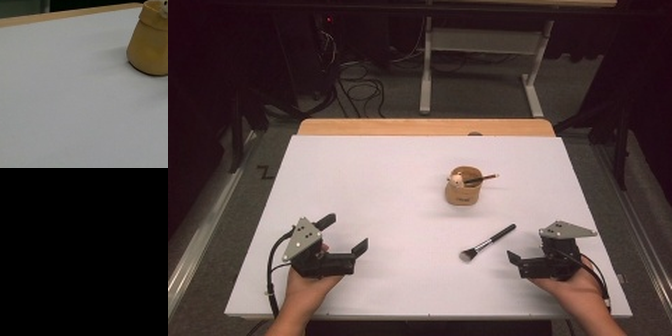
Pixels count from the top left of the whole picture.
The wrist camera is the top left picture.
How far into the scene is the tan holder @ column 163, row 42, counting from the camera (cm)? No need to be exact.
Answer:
32 cm
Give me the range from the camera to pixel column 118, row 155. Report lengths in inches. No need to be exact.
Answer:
9 in
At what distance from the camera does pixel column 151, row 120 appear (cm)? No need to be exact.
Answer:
27 cm
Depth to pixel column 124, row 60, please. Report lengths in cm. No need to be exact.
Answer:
38 cm
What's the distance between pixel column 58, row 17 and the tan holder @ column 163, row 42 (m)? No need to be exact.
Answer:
0.28 m
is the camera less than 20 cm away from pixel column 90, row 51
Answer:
nope
